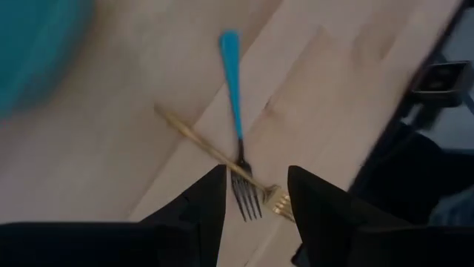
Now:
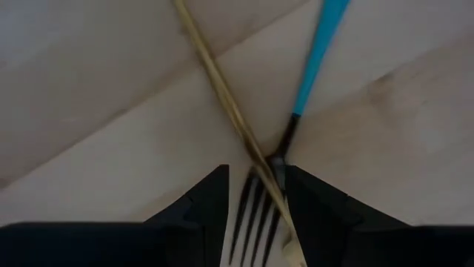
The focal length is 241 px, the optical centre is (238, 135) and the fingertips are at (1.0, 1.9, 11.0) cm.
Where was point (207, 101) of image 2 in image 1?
[195, 151]
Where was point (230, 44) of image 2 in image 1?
[196, 119]
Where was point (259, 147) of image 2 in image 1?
[229, 160]
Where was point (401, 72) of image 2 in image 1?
[275, 96]
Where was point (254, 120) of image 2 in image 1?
[222, 149]
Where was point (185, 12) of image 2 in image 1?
[168, 114]
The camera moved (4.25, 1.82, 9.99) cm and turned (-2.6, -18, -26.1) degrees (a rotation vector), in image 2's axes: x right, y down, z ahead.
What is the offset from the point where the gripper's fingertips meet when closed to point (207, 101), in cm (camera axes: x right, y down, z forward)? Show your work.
Same point in image 1: (195, 151)
Lens distortion: small
With the camera's turn undone = (195, 151) rotated by (2.6, 18, 26.1) degrees = (269, 137)
Disparity in x = 269 - 207 = 62 px
Pixels from centre = 269 - 238 = 31 px
Depth = (focal length · move right - pixels from centre · move ahead) / disparity = (241 · 4.25 - 31 · 9.99) / 62 = (1024.25 - 309.69) / 62 = 714.56 / 62 = 11.5 cm
Right of the camera = (x - centre x) · depth / focal length = (207 - 238) · 11.5 / 241 = -1.5 cm
Down from the camera = (y - centre y) · depth / focal length = (101 - 135) · 11.5 / 241 = -1.6 cm
From the fingertips = (right, down, depth) - fingertips = (-1.5, -1.6, 11.5) - (1.0, 1.9, 11.0) = (-2.5, -3.5, 0.5) cm
Between the fingers? no
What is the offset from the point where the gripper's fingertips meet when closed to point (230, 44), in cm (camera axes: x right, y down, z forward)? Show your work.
Same point in image 1: (196, 119)
Lens distortion: small
With the camera's turn undone = (196, 119) rotated by (2.6, 18, 26.1) degrees = (284, 108)
Disparity in y = 108 - 44 = 64 px
Pixels from centre = 108 - 135 = -27 px
Depth = (focal length · move down - pixels from centre · move ahead) / disparity = (241 · 1.82 - (-27) · 9.99) / 64 = (438.62 - (-269.73)) / 64 = 708.35 / 64 = 11.1 cm
Right of the camera = (x - centre x) · depth / focal length = (230 - 238) · 11.1 / 241 = -0.4 cm
Down from the camera = (y - centre y) · depth / focal length = (44 - 135) · 11.1 / 241 = -4.2 cm
From the fingertips = (right, down, depth) - fingertips = (-0.4, -4.2, 11.1) - (1.0, 1.9, 11.0) = (-1.4, -6.1, 0.1) cm
Between the fingers? no
